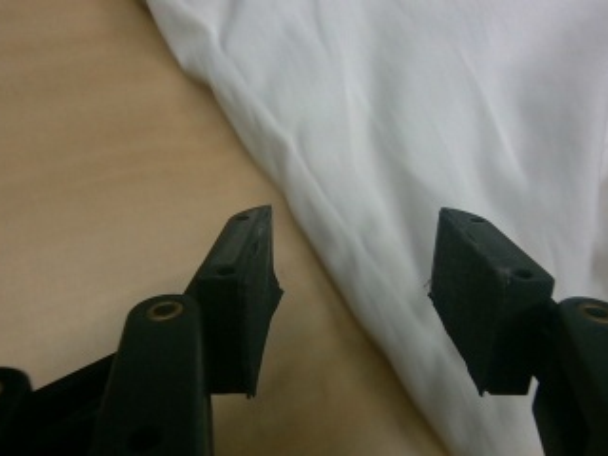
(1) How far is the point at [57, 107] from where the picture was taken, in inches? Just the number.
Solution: 7.5
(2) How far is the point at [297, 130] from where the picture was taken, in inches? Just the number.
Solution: 7.3
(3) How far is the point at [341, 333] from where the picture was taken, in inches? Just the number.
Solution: 5.7
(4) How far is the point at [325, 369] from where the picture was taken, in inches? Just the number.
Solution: 5.5
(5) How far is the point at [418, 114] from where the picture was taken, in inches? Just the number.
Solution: 7.5
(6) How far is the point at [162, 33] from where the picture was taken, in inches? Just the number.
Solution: 8.6
